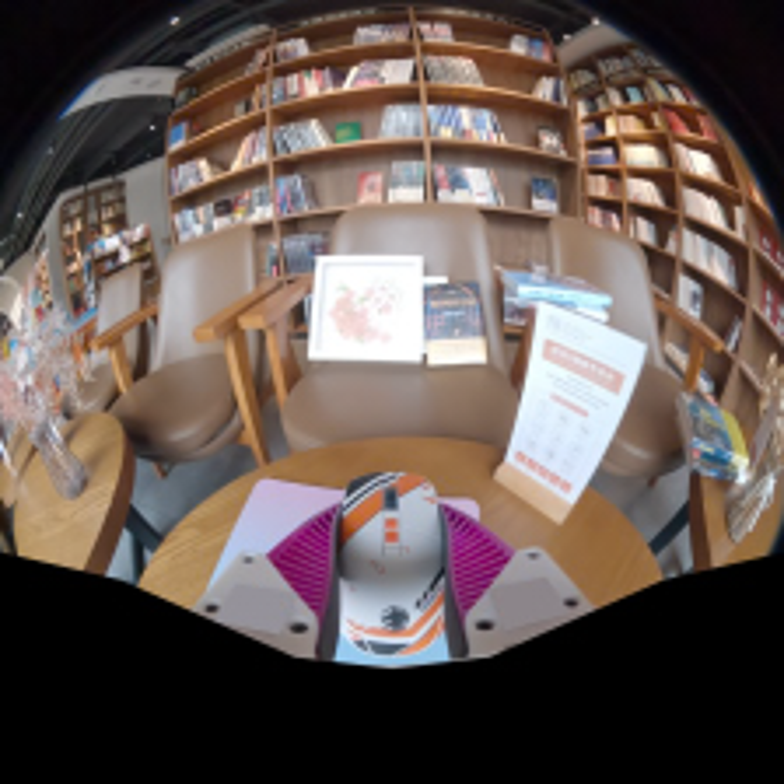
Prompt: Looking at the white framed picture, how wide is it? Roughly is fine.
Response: 29 centimeters.

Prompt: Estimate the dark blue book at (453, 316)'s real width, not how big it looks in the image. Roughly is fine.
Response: 15 centimeters.

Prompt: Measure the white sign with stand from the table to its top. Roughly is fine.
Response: 20 centimeters.

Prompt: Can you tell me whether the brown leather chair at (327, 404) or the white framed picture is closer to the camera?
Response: The brown leather chair.

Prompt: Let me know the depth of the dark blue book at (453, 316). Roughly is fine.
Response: 74 centimeters.

